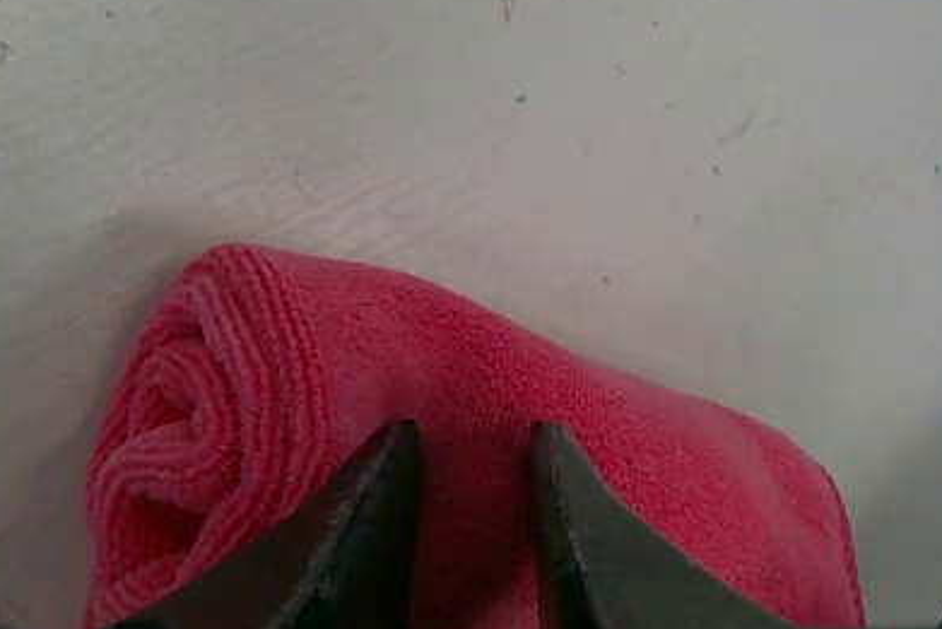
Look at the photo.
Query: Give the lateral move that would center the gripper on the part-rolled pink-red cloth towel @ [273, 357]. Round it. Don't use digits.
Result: left by three centimetres
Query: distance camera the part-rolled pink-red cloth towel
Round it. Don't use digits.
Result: thirteen centimetres
